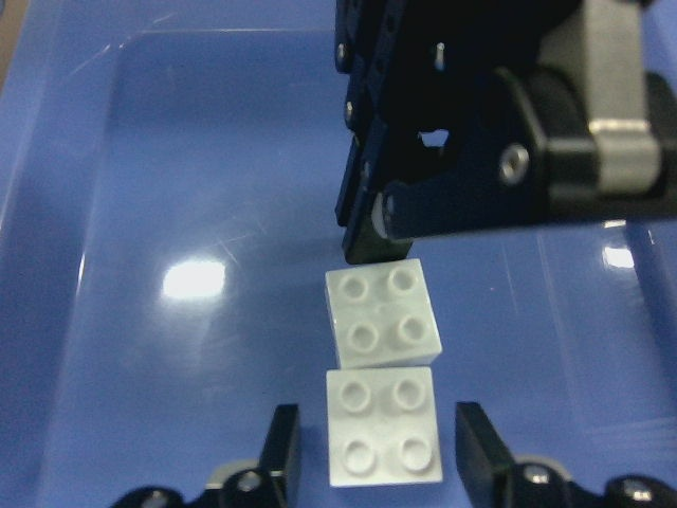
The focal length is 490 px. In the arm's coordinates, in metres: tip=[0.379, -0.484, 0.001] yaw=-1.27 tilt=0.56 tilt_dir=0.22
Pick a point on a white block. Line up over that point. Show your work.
White block: pixel (384, 443)
Where the gripper would land: (376, 431)
Error right in the picture ≈ -0.001 m
Error up in the picture ≈ -0.005 m
Picture right, in the arm's axes = (cos(yaw), sin(yaw)) = (cos(-1.27), sin(-1.27)) = (0.296, -0.955)
Picture up, in the arm's axes = (-sin(yaw), cos(yaw)) = (0.955, 0.296)
Move = error right × picture right + error up × picture up = -0.001 × (0.296, -0.955) + (-0.005) × (0.955, 0.296) = (-0.005, -0.001) m
Target = tip + move = (0.379, -0.484) + (-0.005, -0.001) = (0.374, -0.485) m
Length of the move = √((-0.005)² + (-0.001)²) = 0.005 m
Already lined up (within 0.02 m)? 0.005 < 0.02, so yes
